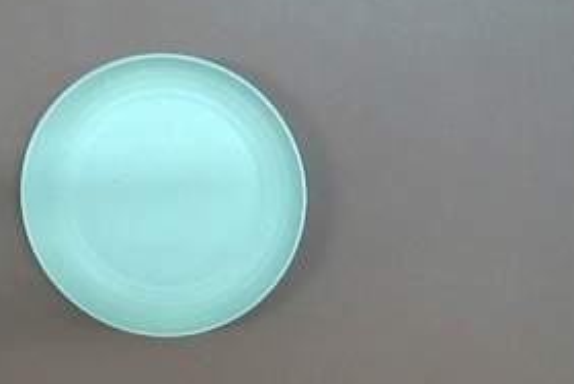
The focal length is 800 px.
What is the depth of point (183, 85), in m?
0.614
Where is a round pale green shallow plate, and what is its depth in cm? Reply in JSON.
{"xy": [162, 183], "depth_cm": 63.6}
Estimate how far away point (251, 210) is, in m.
0.635
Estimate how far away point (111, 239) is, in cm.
64.9
